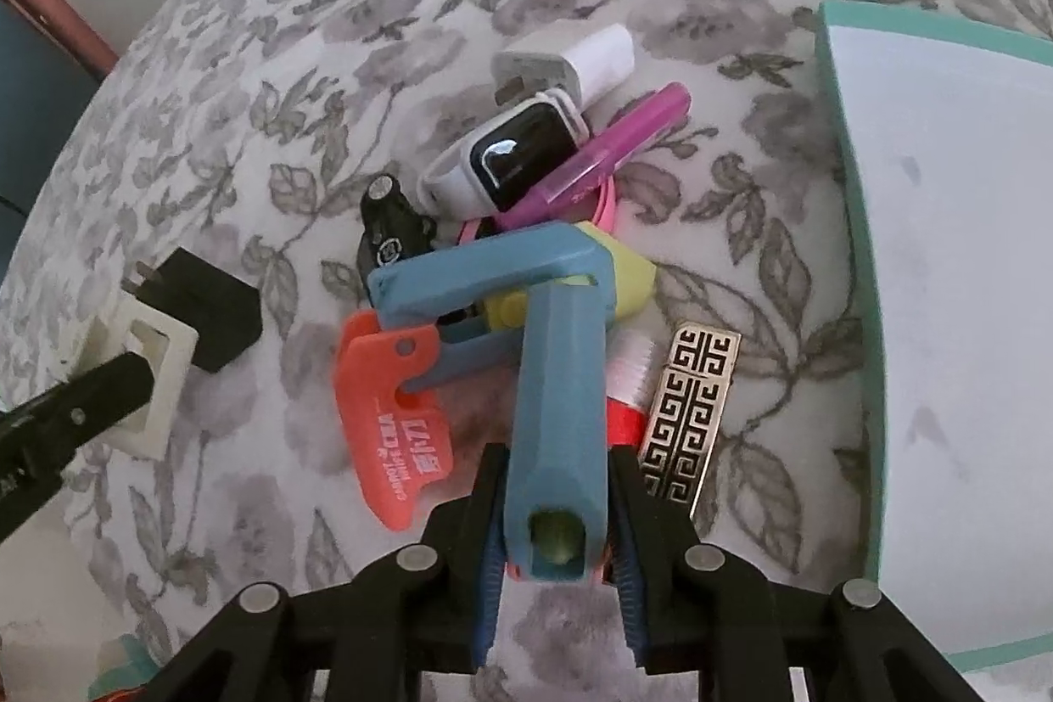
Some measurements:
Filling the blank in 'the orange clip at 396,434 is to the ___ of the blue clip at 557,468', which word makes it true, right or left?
left
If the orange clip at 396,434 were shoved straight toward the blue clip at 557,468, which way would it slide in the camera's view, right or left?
right
